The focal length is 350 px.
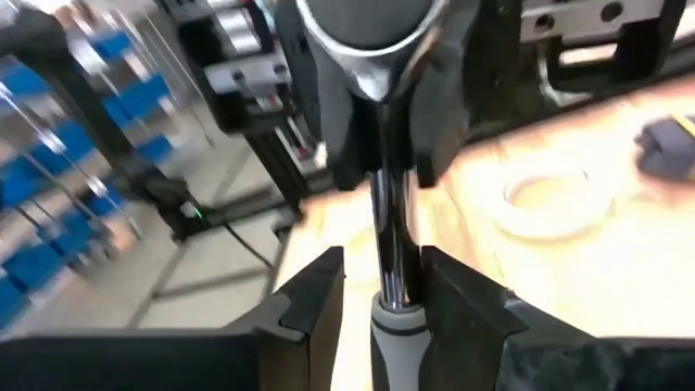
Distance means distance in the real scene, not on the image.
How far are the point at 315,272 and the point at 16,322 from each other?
11.498ft

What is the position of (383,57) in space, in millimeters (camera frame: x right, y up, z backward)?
(7, 30, -74)

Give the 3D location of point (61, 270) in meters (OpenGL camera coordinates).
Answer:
(-2.263, -0.580, -2.729)

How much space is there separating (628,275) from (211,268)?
2.27 metres

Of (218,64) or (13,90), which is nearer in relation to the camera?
(218,64)

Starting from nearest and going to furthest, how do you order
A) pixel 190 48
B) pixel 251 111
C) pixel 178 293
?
1. pixel 190 48
2. pixel 251 111
3. pixel 178 293

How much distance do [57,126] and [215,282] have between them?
184.1 centimetres

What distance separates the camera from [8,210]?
2481mm

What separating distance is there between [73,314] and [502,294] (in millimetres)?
3367

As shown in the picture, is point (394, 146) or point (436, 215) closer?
point (394, 146)

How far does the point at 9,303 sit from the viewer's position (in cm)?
247.0

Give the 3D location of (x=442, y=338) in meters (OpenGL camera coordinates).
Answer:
(0.023, -0.034, -0.085)

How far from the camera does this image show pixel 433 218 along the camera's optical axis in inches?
16.09

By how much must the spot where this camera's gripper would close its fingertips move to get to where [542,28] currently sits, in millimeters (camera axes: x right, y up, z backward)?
(55, 76, -8)

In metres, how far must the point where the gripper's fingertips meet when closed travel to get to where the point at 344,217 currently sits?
0.38

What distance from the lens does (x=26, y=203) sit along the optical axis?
2.55 meters

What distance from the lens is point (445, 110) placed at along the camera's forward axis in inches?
3.03

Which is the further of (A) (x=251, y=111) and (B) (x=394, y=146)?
(A) (x=251, y=111)

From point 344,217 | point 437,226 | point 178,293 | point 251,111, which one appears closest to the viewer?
point 251,111

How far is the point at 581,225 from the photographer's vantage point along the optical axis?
0.32 metres

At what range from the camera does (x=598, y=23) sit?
0.12 m

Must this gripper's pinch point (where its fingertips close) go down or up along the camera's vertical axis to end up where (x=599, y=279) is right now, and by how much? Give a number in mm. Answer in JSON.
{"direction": "down", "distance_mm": 46}

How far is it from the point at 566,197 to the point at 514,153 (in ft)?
0.33

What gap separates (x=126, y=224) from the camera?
3.09m

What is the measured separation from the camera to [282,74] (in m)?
0.16

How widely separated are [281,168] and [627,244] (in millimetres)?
428

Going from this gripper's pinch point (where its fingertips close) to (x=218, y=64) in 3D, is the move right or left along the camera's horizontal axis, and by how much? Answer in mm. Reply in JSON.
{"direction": "left", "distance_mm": 67}
